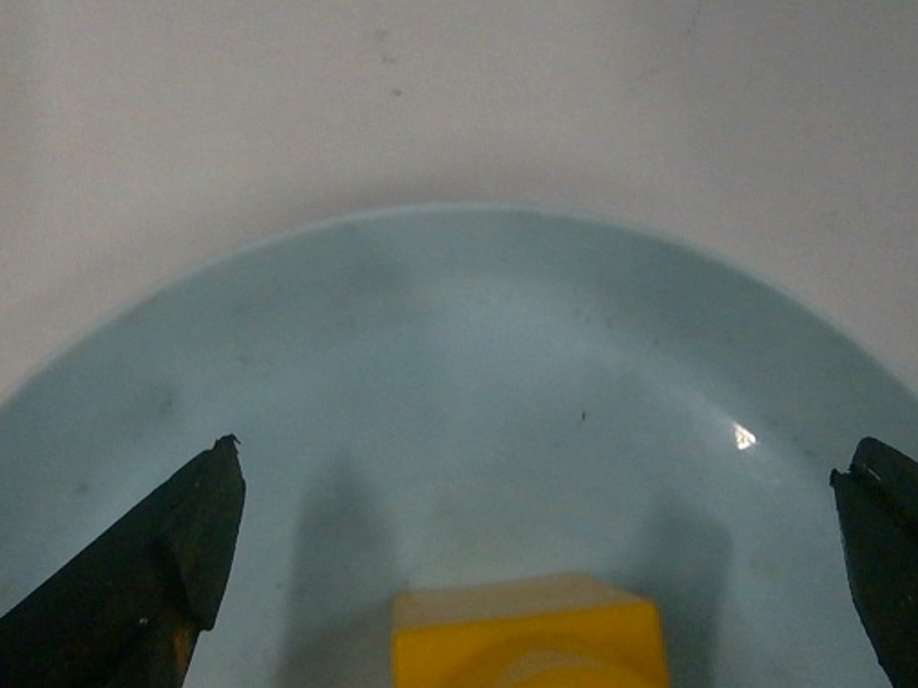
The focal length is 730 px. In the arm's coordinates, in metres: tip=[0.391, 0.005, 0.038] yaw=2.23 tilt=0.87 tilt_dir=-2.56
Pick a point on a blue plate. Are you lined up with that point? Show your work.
Blue plate: pixel (477, 372)
Going straight down, the gripper lands at: (513, 494)
Offset right in the picture ~ -0.005 m
Offset up in the picture ~ 0.021 m
Picture right, in the arm's axes = (cos(yaw), sin(yaw)) = (cos(2.23), sin(2.23)) = (-0.612, 0.790)
Picture up, in the arm's axes = (-sin(yaw), cos(yaw)) = (-0.790, -0.612)
Move = offset right * picture right + offset up * picture up = -0.005 * (-0.612, 0.790) + 0.021 * (-0.790, -0.612) = (-0.014, -0.017) m
New position = tip + move = (0.391, 0.005) + (-0.014, -0.017) = (0.377, -0.012) m
Length of the move = sqrt((-0.014)**2 + (-0.017)**2) = 0.022 m
Lined up (within 0.02 m)? 0.022 >= 0.02, so no
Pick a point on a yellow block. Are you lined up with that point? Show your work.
Yellow block: pixel (531, 659)
Going straight down, the gripper lands at: (513, 494)
Offset right in the picture ~ -0.004 m
Offset up in the picture ~ -0.021 m
Picture right, in the arm's axes = (cos(yaw), sin(yaw)) = (cos(2.23), sin(2.23)) = (-0.612, 0.790)
Picture up, in the arm's axes = (-sin(yaw), cos(yaw)) = (-0.790, -0.612)
Move = offset right * picture right + offset up * picture up = -0.004 * (-0.612, 0.790) + (-0.021) * (-0.790, -0.612) = (0.019, 0.010) m
New position = tip + move = (0.391, 0.005) + (0.019, 0.010) = (0.410, 0.015) m
Length of the move = sqrt(0.019**2 + 0.010**2) = 0.021 m
Lined up (within 0.02 m)? 0.021 >= 0.02, so no
